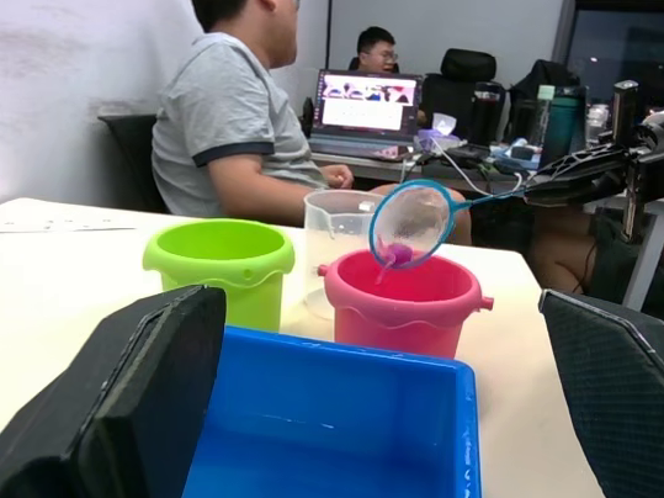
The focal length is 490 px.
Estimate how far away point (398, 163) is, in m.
1.392
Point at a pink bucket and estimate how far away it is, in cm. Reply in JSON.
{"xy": [414, 313], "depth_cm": 33.1}
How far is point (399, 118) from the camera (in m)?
1.679
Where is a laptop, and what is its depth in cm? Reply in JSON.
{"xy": [370, 100], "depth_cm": 168.8}
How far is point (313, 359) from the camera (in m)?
0.291
